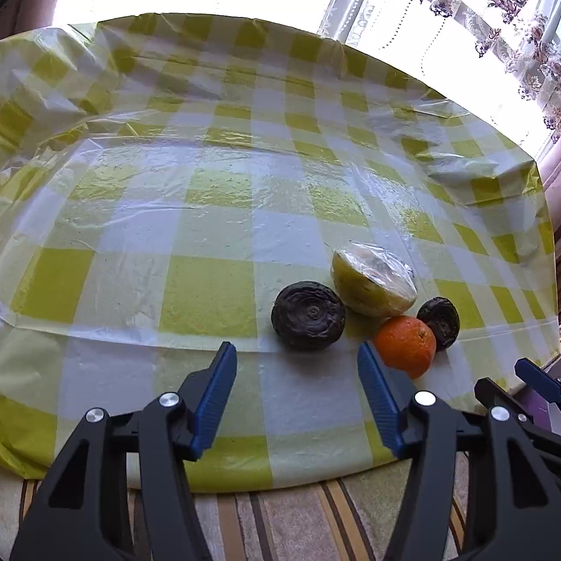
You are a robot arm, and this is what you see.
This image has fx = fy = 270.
Question: Does the dark wrinkled round fruit located at (x=307, y=316) measure wider than 6 centimeters?
Answer: no

Question: Please state how far the dark wrinkled round fruit located at (x=307, y=316) has to travel left/right, up/down and forward/back, in directions relative to the camera, to get to the plastic-wrapped yellow fruit located at (x=373, y=282).
Answer: 3.8 centimeters to the right, 1.8 centimeters up and 0.7 centimeters forward

